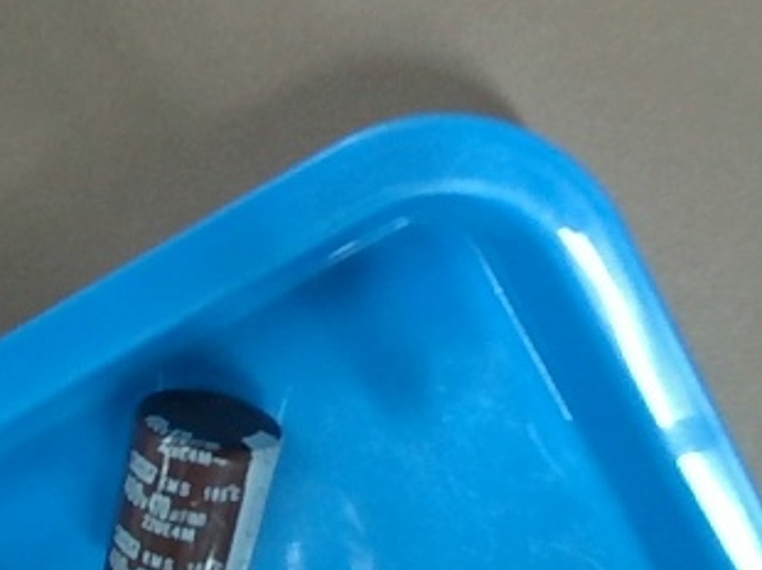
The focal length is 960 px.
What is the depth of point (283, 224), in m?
0.164
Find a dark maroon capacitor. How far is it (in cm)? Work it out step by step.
Position in the image: (202, 458)
Endpoints: (120, 506), (254, 539)
Size in the image = √((254 - 120)² + (539 - 506)²) = 138 px
Physical size ≈ 2.6 cm
Distance = focal length · physical size / size in the image = 960 · 2.6 / 138 = 18.1 cm
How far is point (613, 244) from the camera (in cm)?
16.5
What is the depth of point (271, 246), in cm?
16.5
